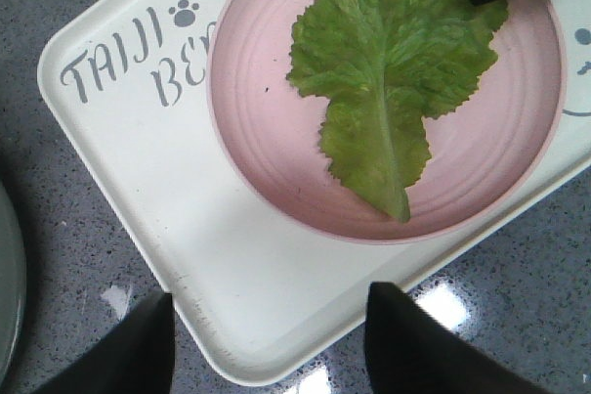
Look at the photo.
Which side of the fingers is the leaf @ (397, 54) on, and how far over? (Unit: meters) It's 0.079 meters to the right.
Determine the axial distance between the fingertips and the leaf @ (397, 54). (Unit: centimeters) Roughly 19.3 centimeters.
